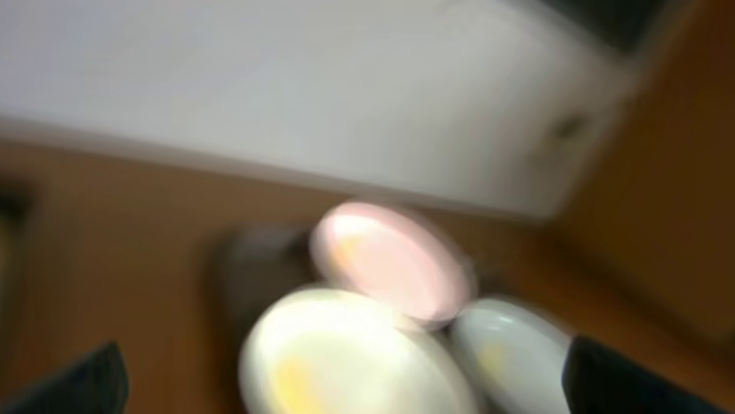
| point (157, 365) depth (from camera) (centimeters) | 29.0 |
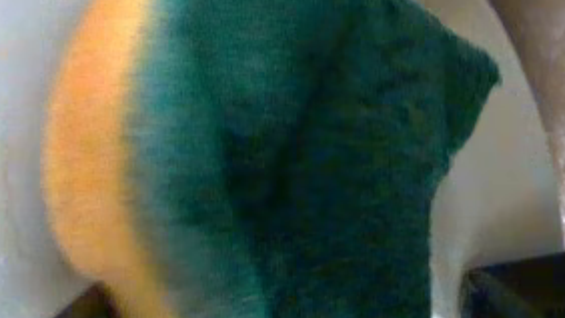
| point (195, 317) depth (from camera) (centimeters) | 9.8 |
